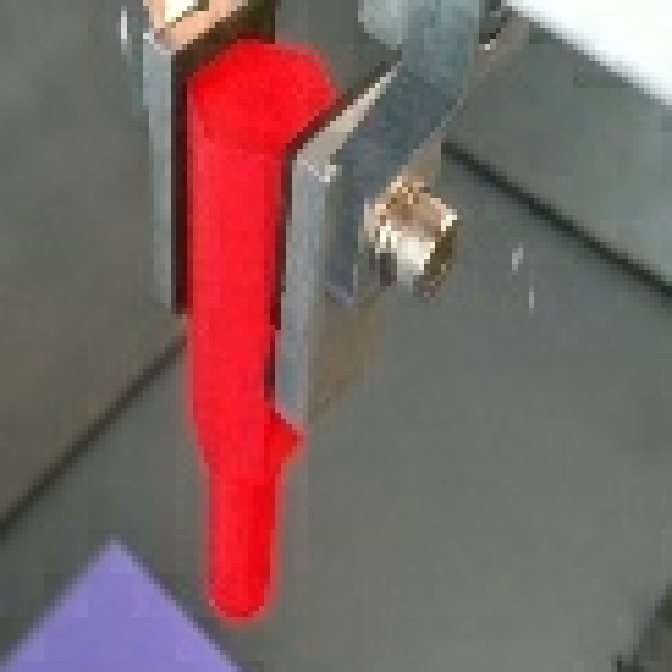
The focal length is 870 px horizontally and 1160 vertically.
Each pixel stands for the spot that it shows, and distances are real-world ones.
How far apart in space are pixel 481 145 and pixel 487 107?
1.9 cm

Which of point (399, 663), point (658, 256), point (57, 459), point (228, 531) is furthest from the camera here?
point (658, 256)

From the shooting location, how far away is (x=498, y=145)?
0.620 meters

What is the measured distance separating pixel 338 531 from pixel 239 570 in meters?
0.275

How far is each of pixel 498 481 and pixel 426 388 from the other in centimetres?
6.0

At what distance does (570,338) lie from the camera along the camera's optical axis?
0.549 meters

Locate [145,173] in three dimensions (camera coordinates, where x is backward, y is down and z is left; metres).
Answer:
(-0.498, -0.070, 0.109)

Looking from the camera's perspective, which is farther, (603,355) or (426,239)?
(603,355)

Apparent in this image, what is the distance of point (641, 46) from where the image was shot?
73 millimetres

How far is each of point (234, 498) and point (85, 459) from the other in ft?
1.028

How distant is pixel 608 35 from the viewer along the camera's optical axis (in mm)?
75

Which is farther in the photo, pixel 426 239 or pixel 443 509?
pixel 443 509

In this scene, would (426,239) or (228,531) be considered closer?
(426,239)

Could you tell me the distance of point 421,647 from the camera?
1.379 feet

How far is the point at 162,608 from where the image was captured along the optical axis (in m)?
0.354

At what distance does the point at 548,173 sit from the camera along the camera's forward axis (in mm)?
606

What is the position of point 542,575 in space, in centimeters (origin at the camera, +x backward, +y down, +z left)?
(-45.2, 9.2, -10.4)

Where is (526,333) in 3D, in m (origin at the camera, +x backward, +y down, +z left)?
(-0.548, 0.000, -0.113)

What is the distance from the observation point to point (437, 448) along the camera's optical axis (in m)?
0.491

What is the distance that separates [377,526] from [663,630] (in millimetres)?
142

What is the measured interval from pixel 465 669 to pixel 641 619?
9.4 centimetres

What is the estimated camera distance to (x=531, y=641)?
0.430 m

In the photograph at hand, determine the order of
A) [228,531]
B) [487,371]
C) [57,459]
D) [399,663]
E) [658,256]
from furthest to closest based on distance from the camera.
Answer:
1. [658,256]
2. [487,371]
3. [57,459]
4. [399,663]
5. [228,531]
